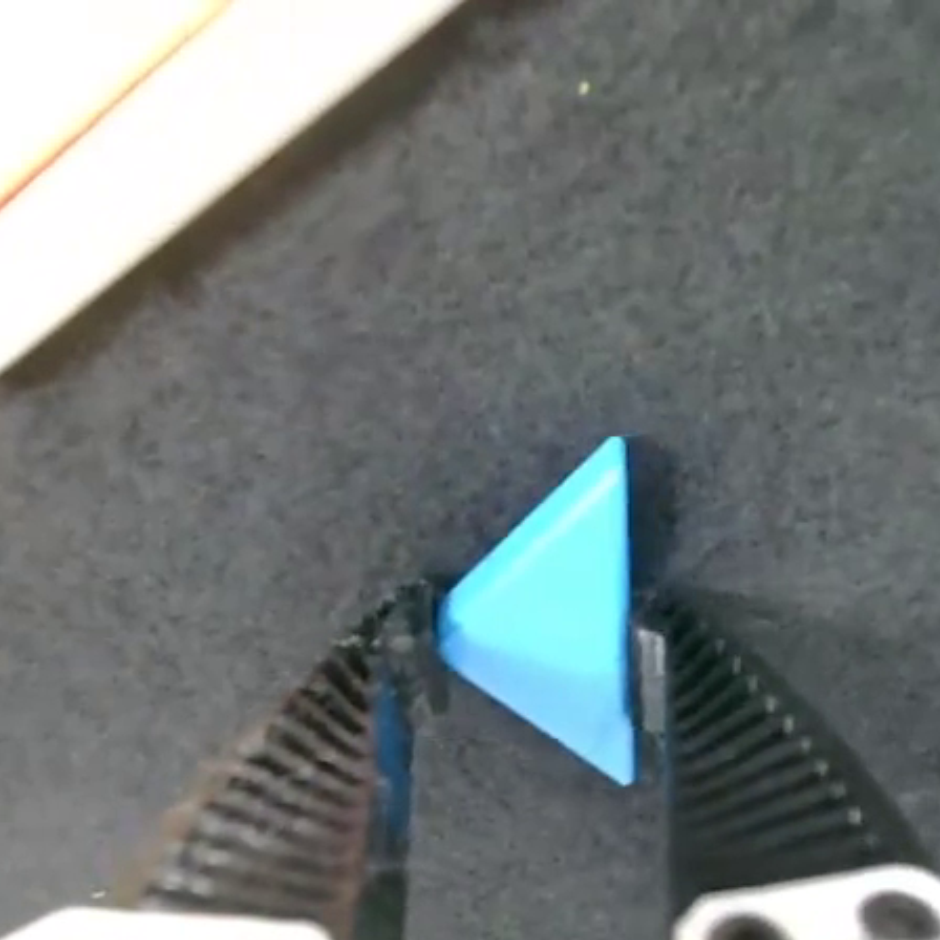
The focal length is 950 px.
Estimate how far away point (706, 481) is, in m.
0.113
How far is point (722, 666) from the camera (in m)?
0.107
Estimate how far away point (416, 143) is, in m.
0.098
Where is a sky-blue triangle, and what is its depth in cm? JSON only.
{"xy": [561, 620], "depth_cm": 11.3}
